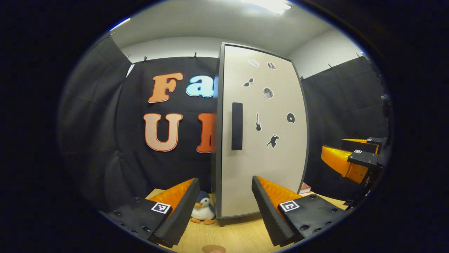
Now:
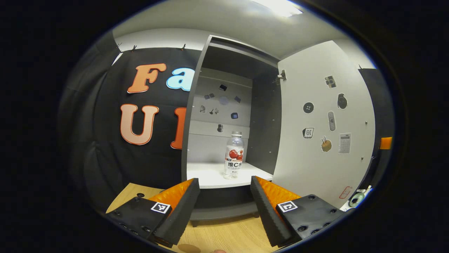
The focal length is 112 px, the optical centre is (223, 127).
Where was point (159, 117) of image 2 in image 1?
[183, 124]
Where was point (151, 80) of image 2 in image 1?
[170, 90]
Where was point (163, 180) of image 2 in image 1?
hidden
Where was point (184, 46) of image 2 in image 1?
[195, 54]
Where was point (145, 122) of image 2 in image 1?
[170, 129]
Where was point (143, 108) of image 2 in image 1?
[167, 116]
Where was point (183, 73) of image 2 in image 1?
[200, 80]
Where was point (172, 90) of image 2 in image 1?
[193, 98]
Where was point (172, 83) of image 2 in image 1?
[192, 90]
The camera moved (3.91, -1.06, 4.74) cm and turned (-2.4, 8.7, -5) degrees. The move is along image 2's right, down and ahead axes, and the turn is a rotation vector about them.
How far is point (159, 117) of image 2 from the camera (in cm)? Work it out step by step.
Same point in image 1: (183, 124)
Lens distortion: too large to triangulate
Depth by eye ≈ 63.2 cm
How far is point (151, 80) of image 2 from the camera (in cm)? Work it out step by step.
Same point in image 1: (170, 90)
Lens distortion: too large to triangulate
Depth by eye ≈ 63.3 cm
